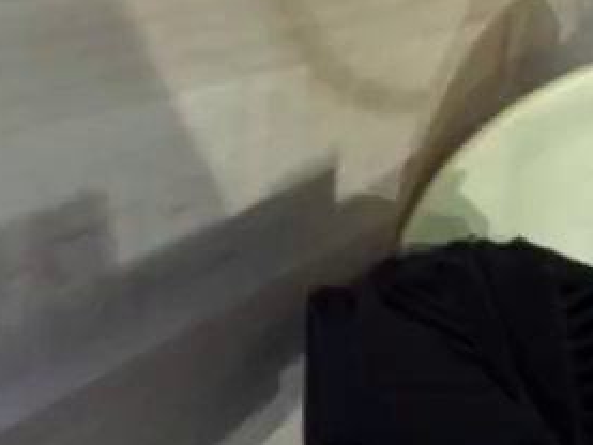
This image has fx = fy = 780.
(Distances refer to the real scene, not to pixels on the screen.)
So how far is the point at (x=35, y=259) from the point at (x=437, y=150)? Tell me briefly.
Best guess: 10.2 cm.
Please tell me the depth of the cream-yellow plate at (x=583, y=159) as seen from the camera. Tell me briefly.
I'd estimate 19.9 cm.
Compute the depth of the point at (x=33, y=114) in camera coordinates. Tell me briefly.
The depth is 9.5 cm.
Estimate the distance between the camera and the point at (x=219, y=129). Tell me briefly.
Depth: 12.4 cm.
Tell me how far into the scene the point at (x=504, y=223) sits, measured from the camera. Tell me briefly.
The camera is 20.0 cm from the point at (x=504, y=223).
